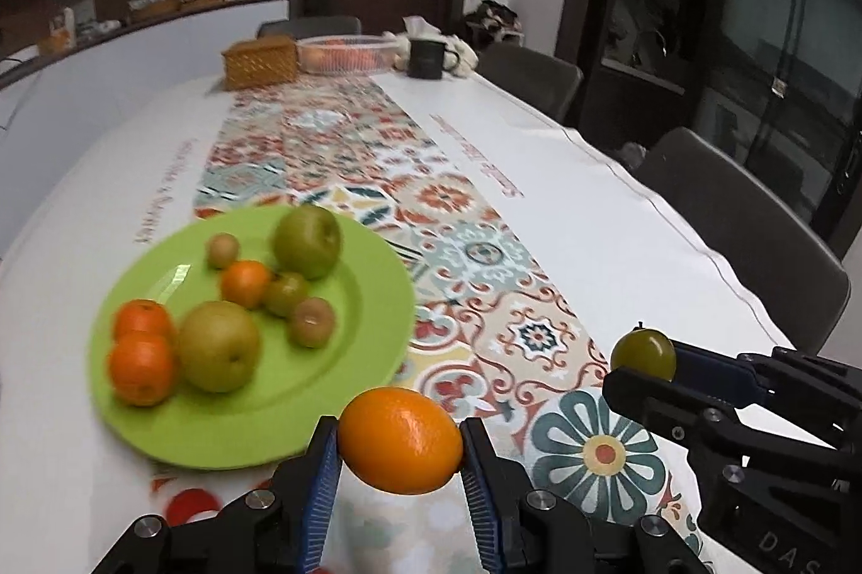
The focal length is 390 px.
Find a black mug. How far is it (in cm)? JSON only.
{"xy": [427, 59], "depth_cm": 72.0}
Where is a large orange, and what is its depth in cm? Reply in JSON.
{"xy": [398, 440], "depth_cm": 10.2}
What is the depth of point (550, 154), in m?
0.494
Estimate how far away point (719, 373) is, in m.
0.119
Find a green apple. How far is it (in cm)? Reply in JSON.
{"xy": [216, 337], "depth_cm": 17.7}
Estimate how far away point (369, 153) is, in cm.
43.4
